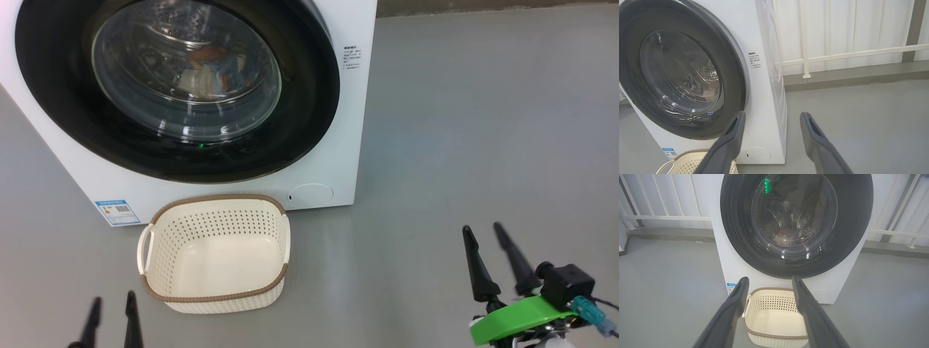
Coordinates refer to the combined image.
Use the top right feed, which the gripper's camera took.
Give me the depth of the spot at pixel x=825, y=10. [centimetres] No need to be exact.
Approximately 102 centimetres

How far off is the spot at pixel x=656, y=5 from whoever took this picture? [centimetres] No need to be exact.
Approximately 34 centimetres

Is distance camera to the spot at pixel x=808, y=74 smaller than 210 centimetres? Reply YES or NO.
YES

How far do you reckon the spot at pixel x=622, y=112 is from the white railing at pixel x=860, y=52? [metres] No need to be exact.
Approximately 2.30 metres

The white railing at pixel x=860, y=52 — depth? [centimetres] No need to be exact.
Approximately 109 centimetres

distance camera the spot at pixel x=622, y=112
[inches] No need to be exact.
Approximately 55 inches

